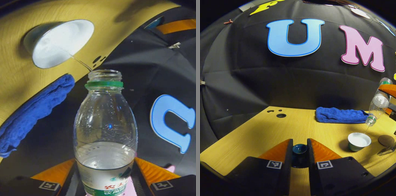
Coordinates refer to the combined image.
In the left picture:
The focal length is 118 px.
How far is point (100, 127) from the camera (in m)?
0.101
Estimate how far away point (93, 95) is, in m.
0.108
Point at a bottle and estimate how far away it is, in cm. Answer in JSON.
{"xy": [105, 134], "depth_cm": 10.1}
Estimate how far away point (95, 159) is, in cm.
10.3
